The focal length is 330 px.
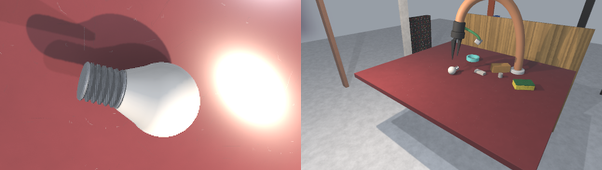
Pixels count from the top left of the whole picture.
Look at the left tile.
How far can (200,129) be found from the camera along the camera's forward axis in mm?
283

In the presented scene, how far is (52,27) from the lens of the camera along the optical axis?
207 millimetres

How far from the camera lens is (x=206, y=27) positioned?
9.07 inches

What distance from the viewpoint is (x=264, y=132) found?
300mm

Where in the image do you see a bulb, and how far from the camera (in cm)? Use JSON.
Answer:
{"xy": [144, 95], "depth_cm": 20.2}

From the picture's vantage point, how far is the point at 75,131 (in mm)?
260

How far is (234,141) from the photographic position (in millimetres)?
299

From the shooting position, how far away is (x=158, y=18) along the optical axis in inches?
8.62

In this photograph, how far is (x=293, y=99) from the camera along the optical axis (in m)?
0.284
